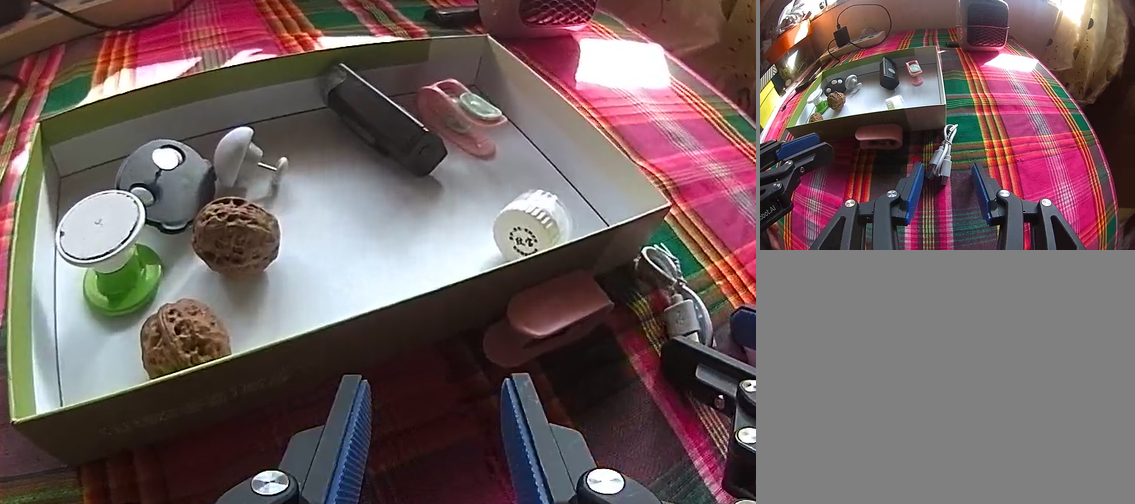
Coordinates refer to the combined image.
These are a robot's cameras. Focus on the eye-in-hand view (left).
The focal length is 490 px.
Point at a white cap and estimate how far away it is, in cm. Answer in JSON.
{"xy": [534, 229], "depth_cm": 17.7}
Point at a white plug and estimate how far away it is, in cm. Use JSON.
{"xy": [238, 153], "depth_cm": 18.0}
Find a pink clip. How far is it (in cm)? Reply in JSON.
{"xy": [462, 115], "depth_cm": 22.6}
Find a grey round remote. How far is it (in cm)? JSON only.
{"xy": [165, 176], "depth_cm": 16.7}
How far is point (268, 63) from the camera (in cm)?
20.5
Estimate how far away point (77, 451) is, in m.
0.11
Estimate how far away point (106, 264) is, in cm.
13.0
